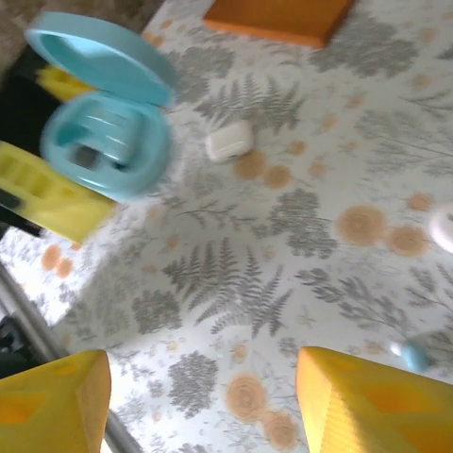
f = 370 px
By how much, and which way, is the charging case at (107, 139) off to the side of the gripper?
Answer:
Left 4 cm
camera image wise should i go up or down to be aiming at the charging case at (107, 139)
Answer:
Up
Let me know the depth of the charging case at (107, 139).
Answer:
14 cm
